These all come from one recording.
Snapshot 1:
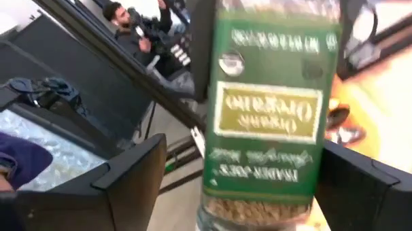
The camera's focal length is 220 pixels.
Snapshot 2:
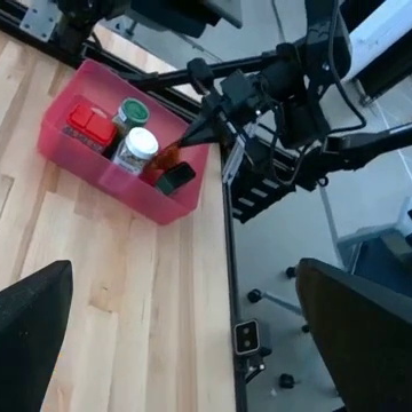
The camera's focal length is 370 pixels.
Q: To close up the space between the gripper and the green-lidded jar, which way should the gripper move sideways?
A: Left.
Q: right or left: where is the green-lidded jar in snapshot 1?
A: Right.
